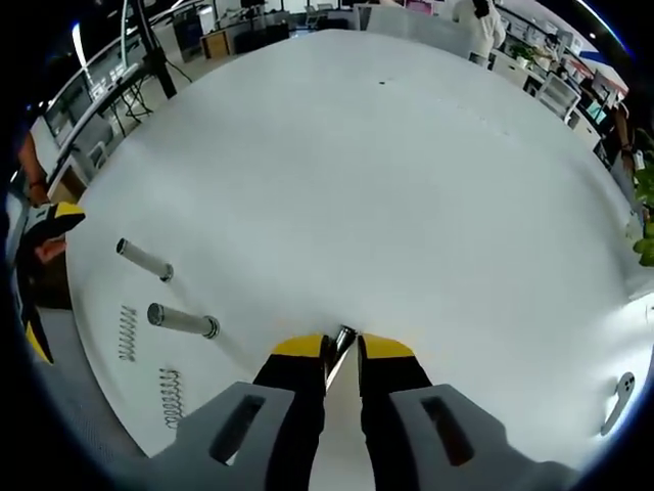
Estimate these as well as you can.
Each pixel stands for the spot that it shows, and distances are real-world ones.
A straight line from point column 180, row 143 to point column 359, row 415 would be 360 millimeters long.
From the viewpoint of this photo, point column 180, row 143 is 225 millimeters away.
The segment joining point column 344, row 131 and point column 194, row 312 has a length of 220 millimeters.
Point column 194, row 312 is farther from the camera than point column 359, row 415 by 30 millimeters.
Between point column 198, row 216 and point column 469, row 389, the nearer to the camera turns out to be point column 469, row 389.
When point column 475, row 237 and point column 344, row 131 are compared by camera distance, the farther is point column 344, row 131.
